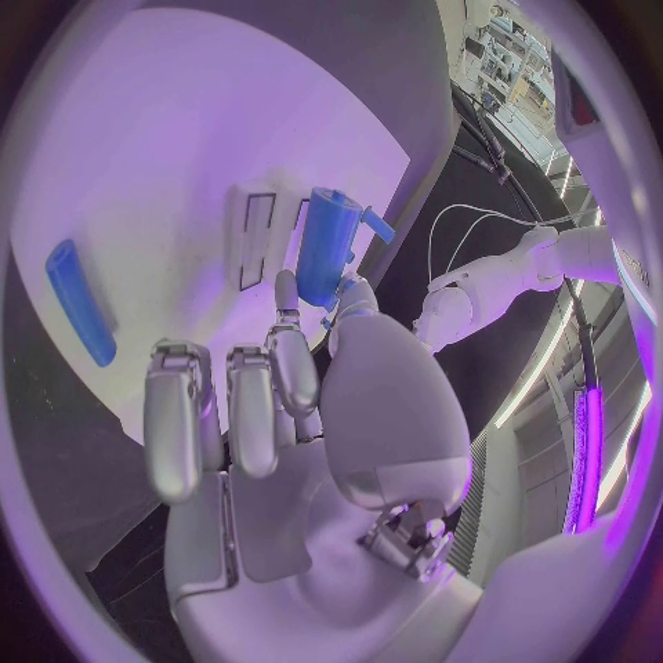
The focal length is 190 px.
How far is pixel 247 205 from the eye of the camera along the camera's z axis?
85 mm

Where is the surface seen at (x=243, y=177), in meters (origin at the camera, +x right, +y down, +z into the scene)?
(-0.044, -0.067, 0.083)

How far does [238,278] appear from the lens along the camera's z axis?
11.5cm

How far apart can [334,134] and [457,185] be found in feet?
2.162

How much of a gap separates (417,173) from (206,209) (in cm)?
40.3

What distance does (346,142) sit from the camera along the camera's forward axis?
12.3 centimetres

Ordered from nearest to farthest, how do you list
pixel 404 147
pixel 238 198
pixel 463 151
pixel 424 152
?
pixel 238 198, pixel 404 147, pixel 424 152, pixel 463 151

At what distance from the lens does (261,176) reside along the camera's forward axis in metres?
0.091

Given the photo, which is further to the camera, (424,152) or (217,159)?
(424,152)

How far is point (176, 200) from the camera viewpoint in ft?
0.201

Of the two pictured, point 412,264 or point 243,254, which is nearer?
point 243,254

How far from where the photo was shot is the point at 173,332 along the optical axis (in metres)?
0.100

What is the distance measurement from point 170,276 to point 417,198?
555 millimetres

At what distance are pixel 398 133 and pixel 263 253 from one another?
0.204 metres

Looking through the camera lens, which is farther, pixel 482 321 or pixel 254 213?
pixel 482 321

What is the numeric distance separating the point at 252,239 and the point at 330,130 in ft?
0.281

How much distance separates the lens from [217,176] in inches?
2.80

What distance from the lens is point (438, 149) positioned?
0.317 m

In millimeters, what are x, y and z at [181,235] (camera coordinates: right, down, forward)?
(-73, -39, 73)

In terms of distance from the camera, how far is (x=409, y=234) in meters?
0.626

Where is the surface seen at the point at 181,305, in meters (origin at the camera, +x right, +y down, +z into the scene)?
(-0.090, -0.012, 0.097)

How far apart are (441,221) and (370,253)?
0.410m

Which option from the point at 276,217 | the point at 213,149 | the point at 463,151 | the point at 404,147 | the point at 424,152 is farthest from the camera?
the point at 463,151
